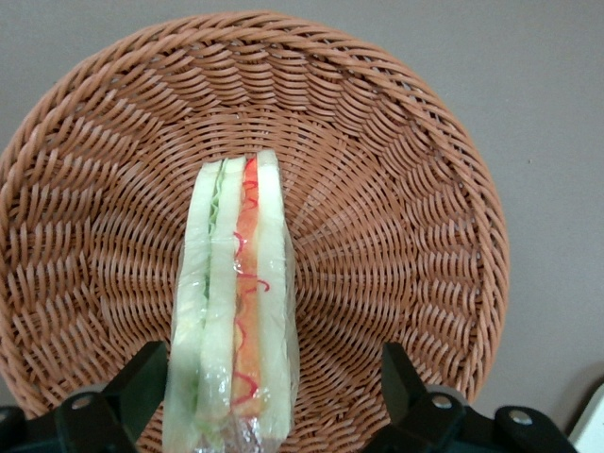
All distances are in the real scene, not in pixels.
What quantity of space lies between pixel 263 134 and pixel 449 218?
12.5 cm

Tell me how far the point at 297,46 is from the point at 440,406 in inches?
6.71

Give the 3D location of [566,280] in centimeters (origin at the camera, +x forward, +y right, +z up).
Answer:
(26.6, 19.2, -3.6)

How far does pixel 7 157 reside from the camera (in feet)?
0.622

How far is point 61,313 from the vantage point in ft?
0.749

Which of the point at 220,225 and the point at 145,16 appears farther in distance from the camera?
the point at 145,16

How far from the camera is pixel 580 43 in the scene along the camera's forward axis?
24.4 centimetres

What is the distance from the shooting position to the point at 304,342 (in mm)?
252

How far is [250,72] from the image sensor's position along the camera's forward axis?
8.13 inches

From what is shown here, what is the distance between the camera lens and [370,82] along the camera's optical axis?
0.192m

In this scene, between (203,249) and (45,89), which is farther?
(45,89)

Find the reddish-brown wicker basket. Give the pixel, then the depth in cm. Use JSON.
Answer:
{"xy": [396, 190], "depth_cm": 24.0}

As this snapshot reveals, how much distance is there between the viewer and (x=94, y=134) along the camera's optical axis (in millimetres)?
206

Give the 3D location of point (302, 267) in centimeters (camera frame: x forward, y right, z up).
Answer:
(24.3, -0.1, -2.4)

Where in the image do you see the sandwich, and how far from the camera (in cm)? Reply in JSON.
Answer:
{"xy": [232, 310], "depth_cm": 15.3}

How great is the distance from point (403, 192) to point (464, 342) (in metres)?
0.098

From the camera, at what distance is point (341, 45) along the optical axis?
7.29 inches

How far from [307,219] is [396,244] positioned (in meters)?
0.062
